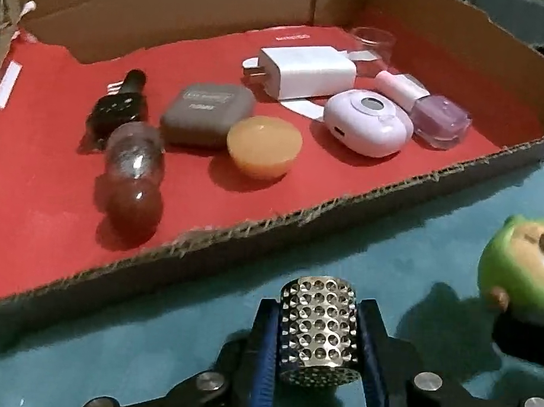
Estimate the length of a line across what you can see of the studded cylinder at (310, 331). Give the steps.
True size ~ 2.3 cm
Edge pixels: (280, 331), (357, 331)
Size in pixels = 357 - 280 = 77 px
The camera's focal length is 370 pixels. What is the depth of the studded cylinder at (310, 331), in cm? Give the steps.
Distance = focal length * true size / size in pixels = 370 * 2.3 / 77 = 11.1 cm
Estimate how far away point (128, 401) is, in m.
0.106
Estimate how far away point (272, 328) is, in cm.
10.4
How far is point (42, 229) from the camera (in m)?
0.136
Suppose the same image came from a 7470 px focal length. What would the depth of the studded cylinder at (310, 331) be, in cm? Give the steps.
Distance = focal length * true size / size in pixels = 7470 * 2.3 / 77 = 223.1 cm
